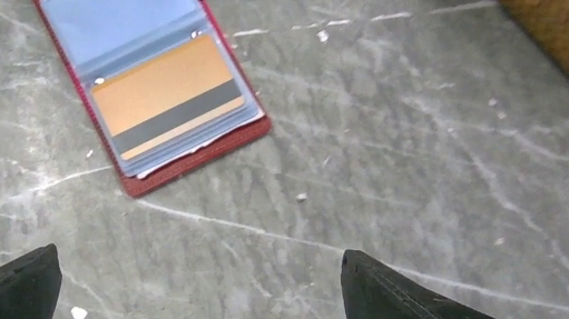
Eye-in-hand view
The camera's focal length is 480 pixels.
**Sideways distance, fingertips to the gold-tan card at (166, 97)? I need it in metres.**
0.03 metres left, roughly.

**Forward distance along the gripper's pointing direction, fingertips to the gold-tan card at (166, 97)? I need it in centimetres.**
Roughly 17 centimetres.

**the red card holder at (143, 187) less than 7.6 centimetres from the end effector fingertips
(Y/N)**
N.

